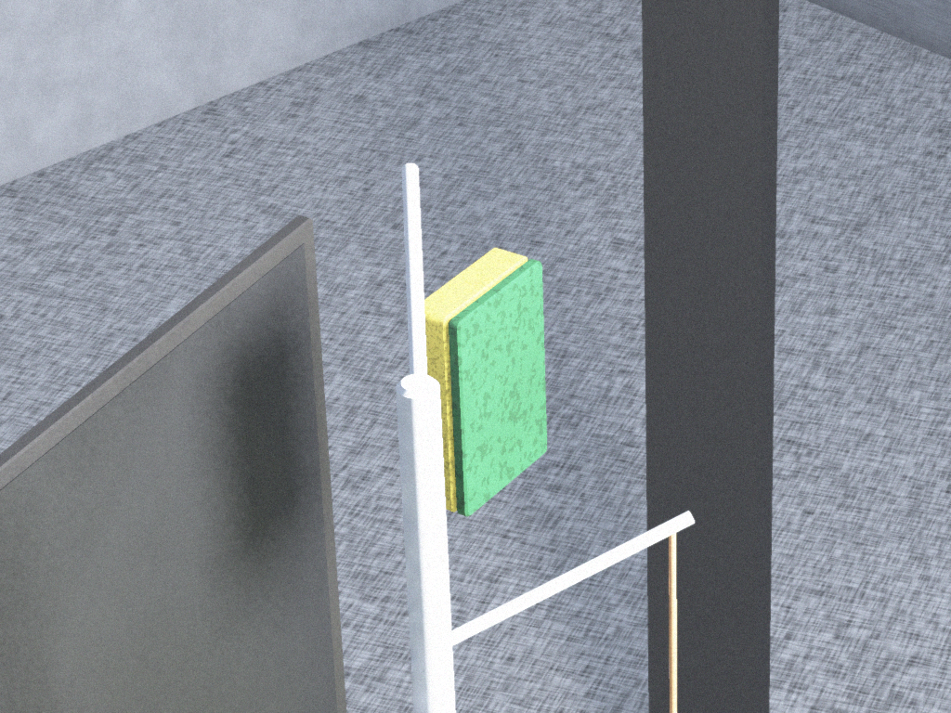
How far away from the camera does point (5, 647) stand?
4.426ft

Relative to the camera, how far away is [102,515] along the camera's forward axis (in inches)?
54.78

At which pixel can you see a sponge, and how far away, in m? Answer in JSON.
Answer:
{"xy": [488, 375], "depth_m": 1.369}

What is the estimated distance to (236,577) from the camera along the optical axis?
1505 mm

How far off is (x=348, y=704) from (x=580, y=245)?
3.284 ft

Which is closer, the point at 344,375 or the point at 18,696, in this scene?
the point at 18,696

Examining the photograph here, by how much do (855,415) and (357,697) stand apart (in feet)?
2.54

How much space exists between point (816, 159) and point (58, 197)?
102.2cm

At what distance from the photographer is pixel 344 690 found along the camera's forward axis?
5.339 ft

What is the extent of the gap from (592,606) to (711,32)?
1.04m

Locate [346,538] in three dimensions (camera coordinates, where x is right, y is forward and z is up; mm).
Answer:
(-144, 3652, -204)

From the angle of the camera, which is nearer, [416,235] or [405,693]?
[416,235]

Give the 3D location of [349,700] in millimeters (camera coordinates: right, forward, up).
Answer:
(-131, 3395, -358)

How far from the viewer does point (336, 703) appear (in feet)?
5.32

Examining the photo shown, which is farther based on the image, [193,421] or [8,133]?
[8,133]

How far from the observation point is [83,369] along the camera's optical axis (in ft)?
13.08

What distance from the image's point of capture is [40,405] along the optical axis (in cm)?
392.0

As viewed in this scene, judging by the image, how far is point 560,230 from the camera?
4247 mm
